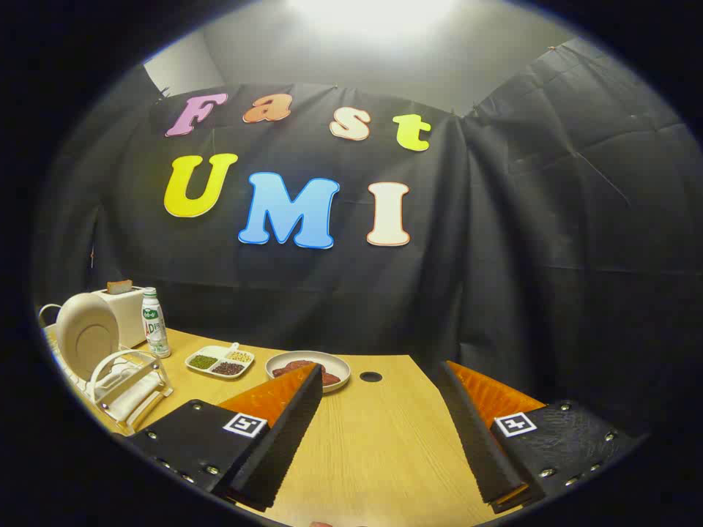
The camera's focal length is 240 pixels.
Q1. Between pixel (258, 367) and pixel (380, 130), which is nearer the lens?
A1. pixel (258, 367)

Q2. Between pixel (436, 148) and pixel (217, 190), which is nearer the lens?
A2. pixel (217, 190)

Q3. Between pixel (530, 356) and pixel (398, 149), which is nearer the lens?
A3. pixel (530, 356)

